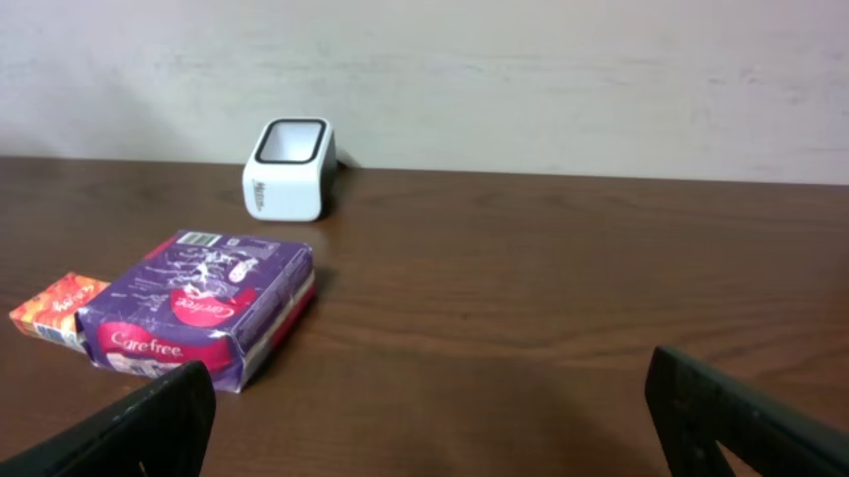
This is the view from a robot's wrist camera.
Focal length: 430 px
**Give me the side offset to the purple pack, measured from the fingertips. (Unit: inches)**
left 5.6in

**My fingers vs the small orange packet: how far apart, left to right in inches?**
left 10.9in

**Camera view: the barcode at x=195, y=237 left or right of the gripper?**
left

**Camera distance of the barcode at x=195, y=237 in inches?**
about 13.9in

